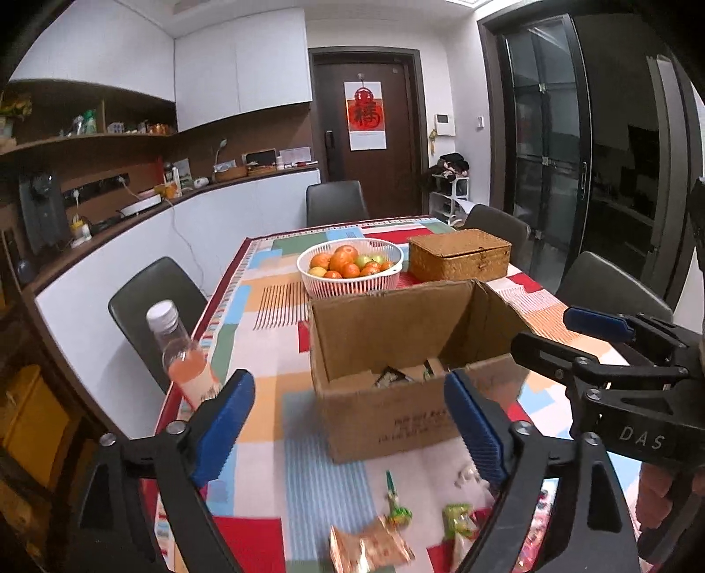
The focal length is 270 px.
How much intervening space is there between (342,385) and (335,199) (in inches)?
58.75

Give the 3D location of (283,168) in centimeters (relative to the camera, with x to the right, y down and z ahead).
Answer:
(-51.6, -102.5, 188.8)

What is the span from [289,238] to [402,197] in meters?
1.74

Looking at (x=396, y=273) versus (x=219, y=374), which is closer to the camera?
(x=219, y=374)

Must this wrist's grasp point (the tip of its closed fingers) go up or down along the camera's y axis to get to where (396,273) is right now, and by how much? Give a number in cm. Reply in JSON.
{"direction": "up", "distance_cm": 9.1}

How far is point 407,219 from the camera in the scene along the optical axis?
119.1cm

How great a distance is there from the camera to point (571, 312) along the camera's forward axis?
5.94 inches

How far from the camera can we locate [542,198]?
1350 mm

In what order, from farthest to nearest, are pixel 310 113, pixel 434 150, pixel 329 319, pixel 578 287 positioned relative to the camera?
pixel 434 150 > pixel 310 113 > pixel 578 287 > pixel 329 319

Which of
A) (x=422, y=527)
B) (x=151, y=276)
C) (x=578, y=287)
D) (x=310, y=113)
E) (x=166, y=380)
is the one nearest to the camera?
(x=422, y=527)

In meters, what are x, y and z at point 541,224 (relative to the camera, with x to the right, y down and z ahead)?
(1.285, -0.505, 1.432)

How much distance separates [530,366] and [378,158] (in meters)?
2.50

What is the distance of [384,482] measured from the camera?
0.863ft

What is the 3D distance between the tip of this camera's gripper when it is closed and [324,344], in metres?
0.24

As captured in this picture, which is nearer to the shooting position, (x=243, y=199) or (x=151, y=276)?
(x=151, y=276)

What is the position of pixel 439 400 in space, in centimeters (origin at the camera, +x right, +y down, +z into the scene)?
(8.5, 9.5, 23.4)

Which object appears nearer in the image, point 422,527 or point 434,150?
point 422,527

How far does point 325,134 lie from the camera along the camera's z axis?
80.76 inches

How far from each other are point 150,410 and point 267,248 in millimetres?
851

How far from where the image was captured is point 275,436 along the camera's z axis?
0.33 metres

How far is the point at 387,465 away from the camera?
0.28m

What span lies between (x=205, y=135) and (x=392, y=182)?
1.74m

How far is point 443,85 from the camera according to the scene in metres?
1.76

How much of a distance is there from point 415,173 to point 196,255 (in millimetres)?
2003

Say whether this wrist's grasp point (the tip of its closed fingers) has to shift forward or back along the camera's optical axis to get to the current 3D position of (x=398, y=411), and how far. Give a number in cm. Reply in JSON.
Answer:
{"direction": "forward", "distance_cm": 10.3}

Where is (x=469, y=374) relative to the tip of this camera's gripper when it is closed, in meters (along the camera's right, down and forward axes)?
(0.108, 0.032, 0.088)

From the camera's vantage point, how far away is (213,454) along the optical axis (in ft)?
0.24
